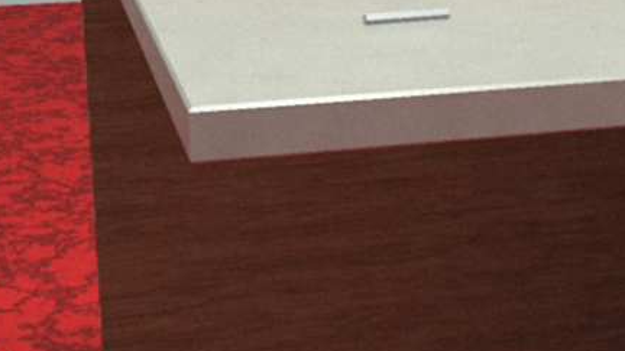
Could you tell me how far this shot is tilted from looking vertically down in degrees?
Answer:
70
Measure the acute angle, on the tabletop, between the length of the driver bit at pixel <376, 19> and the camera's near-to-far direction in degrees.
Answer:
74
